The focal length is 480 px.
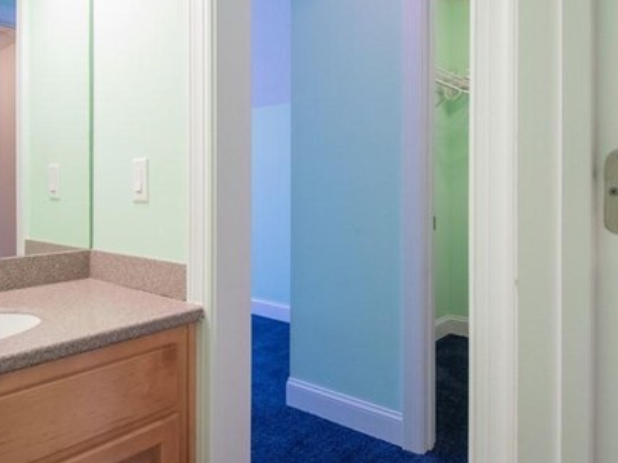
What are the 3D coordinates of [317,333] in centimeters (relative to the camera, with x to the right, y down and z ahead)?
(3, 50, 244)

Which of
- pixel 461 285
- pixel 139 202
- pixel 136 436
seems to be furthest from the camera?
pixel 461 285

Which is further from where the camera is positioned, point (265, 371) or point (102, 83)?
point (265, 371)

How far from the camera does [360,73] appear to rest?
7.10ft

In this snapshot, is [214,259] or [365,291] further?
[365,291]

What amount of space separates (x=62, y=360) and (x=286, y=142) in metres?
3.22

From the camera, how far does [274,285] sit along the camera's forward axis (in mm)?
4192

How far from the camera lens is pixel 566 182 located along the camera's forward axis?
0.53 m

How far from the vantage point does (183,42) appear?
3.70 ft

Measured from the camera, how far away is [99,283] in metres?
1.35

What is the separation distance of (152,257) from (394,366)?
1.32m

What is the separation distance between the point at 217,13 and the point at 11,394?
904 mm

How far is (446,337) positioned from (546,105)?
3.47 m

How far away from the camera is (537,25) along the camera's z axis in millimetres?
528

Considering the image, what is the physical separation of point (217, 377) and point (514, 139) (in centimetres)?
88

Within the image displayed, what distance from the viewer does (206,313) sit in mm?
1128

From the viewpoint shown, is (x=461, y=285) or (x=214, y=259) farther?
(x=461, y=285)

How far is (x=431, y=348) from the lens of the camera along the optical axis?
2.12 m

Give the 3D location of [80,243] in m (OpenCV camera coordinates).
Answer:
(-0.71, 0.04, 1.42)

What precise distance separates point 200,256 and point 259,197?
10.0 ft

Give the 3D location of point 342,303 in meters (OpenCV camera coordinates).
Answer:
(0.14, 0.34, 2.33)

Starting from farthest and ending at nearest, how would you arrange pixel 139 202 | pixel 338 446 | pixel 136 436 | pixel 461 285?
pixel 461 285, pixel 338 446, pixel 139 202, pixel 136 436

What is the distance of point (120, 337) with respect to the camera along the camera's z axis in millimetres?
947
